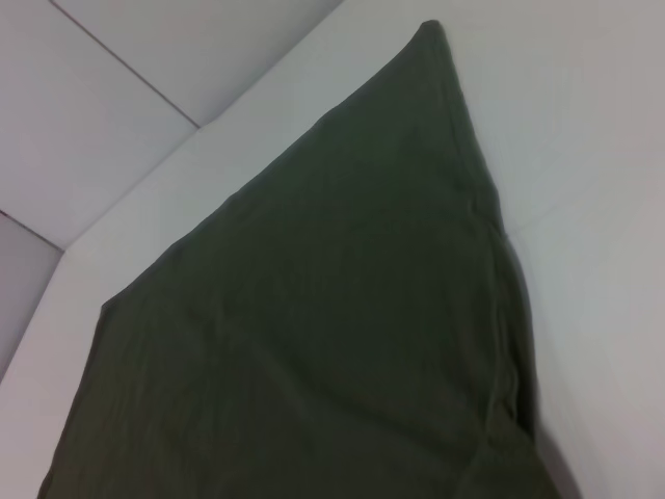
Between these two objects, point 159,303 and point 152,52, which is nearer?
point 159,303

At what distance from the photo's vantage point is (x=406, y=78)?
1.818 feet

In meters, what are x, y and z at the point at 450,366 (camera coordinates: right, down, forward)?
(0.057, 0.059, 0.323)

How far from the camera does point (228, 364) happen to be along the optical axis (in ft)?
1.602

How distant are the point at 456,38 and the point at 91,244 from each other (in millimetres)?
740

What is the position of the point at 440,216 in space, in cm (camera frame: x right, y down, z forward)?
(6.5, -2.2, 40.2)

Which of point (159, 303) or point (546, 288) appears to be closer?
point (546, 288)

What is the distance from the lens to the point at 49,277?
43.94 inches

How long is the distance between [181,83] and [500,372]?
0.771 m

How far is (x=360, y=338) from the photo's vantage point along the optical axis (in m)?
0.390

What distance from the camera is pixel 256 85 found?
903 mm

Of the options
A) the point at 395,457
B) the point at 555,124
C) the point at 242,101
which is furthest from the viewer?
the point at 242,101

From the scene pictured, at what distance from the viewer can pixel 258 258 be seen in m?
0.561

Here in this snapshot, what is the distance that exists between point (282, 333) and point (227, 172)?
36.4 cm

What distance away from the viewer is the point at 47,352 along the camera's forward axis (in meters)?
0.868

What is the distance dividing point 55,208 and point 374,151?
0.772 meters

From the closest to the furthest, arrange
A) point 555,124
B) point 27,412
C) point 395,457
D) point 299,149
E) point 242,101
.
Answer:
1. point 395,457
2. point 555,124
3. point 299,149
4. point 27,412
5. point 242,101

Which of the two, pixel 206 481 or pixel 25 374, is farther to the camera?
pixel 25 374

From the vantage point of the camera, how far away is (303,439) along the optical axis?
371mm

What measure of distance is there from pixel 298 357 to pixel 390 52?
0.341 meters

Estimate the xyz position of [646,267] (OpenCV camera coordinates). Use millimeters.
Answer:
(137, 7, 282)

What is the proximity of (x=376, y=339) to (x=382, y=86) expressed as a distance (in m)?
0.289

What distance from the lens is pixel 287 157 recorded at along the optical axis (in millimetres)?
651
